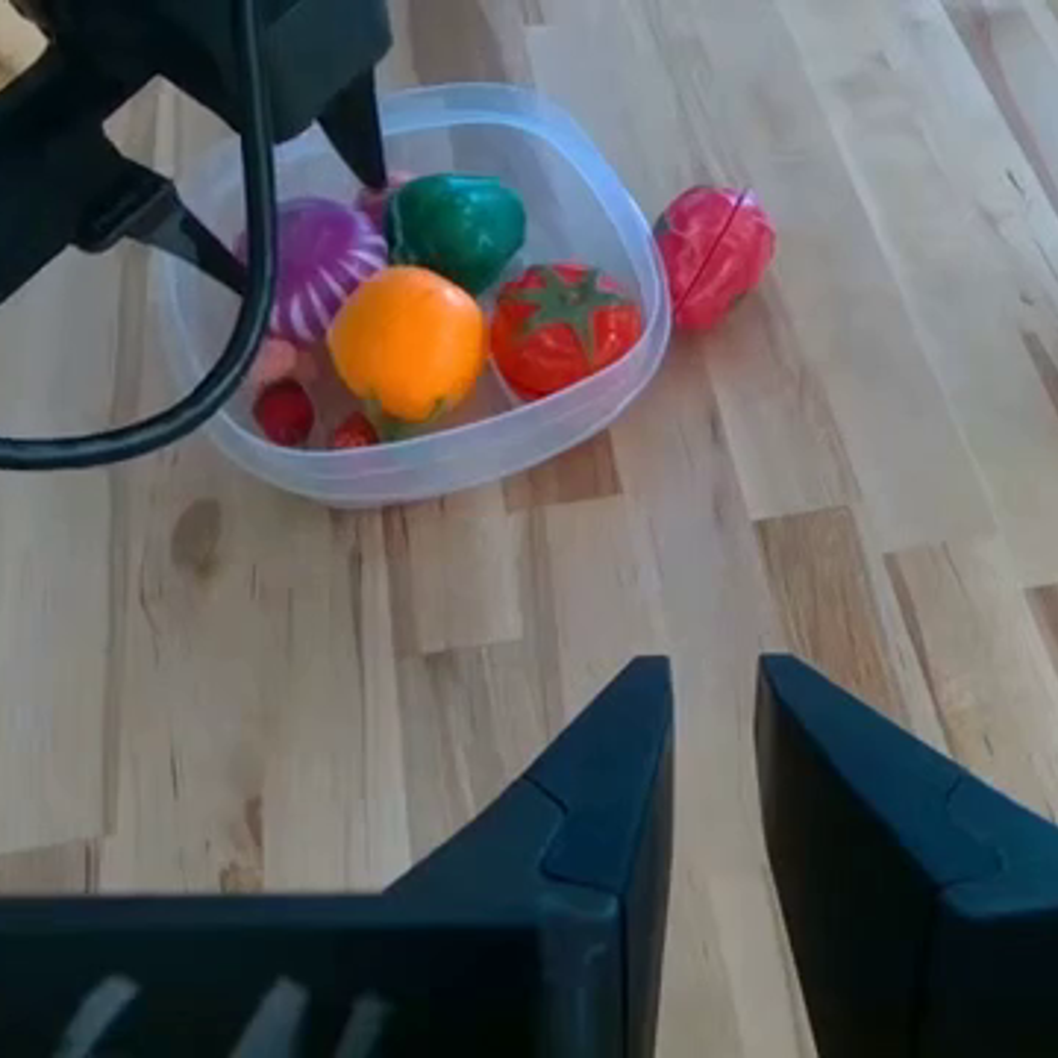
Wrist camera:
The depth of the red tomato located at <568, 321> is thirteen inches.
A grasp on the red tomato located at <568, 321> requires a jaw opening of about two inches.
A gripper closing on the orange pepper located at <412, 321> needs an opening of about two inches.
